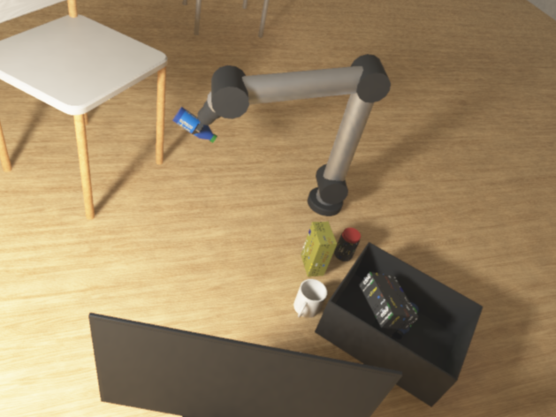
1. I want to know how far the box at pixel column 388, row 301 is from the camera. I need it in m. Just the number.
1.41
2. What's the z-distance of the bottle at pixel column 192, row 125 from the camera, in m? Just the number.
1.60
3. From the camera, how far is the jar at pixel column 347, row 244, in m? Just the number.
1.69
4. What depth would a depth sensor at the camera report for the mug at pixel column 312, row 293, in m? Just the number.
1.61
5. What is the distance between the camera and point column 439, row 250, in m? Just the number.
1.90
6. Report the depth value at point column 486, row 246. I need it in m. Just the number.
1.97
